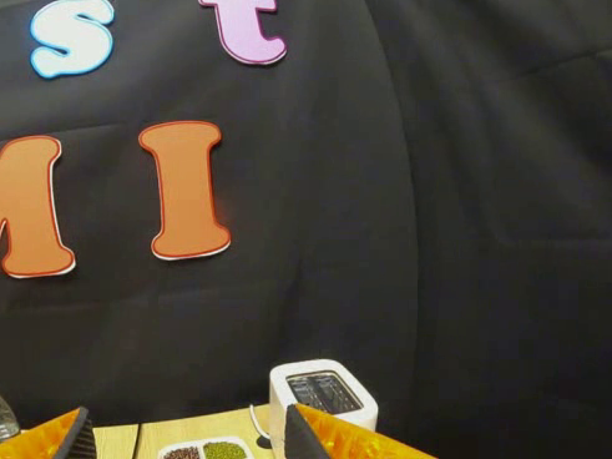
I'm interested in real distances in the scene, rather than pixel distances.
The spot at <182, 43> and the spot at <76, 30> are 9 in apart.
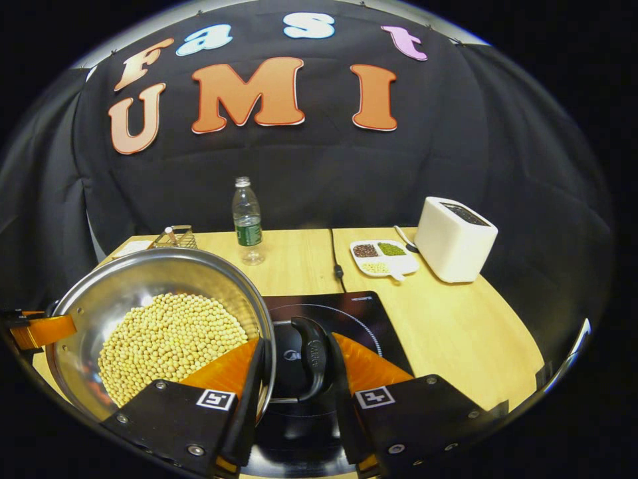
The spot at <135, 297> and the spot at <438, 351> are 18 in apart.
